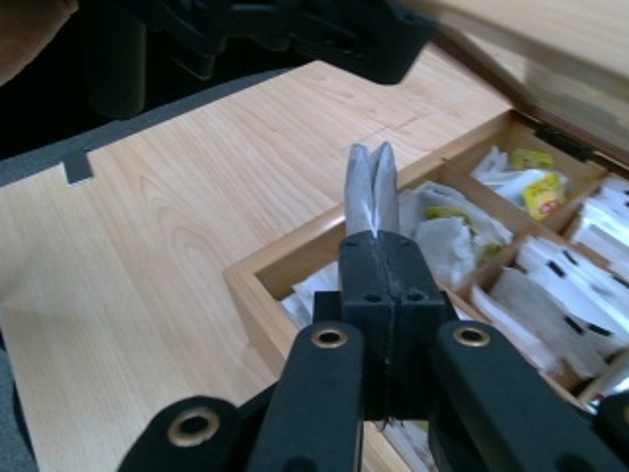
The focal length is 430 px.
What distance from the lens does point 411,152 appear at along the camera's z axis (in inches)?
14.99

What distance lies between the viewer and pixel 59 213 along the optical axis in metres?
0.362

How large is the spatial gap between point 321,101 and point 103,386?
32.2 centimetres

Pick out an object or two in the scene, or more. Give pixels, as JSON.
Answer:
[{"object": "tea bag", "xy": [370, 187]}]

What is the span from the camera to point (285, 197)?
1.163 feet

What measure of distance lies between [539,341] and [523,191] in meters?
0.106

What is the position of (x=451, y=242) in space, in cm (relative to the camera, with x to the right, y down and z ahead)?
(7.3, 0.4, 22.3)

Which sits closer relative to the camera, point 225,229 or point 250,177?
point 225,229

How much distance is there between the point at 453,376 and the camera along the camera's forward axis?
0.063 m

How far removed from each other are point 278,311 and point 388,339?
0.125 meters

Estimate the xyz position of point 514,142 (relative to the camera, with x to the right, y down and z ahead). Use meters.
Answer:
(0.137, -0.064, 0.285)

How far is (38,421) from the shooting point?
0.250 metres

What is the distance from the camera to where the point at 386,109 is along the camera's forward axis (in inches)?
16.82

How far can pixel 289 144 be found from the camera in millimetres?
399

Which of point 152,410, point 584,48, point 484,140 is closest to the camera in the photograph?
point 584,48

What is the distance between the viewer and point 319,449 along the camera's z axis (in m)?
0.049

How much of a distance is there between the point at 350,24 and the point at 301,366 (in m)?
0.115

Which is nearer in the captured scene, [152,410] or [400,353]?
[400,353]
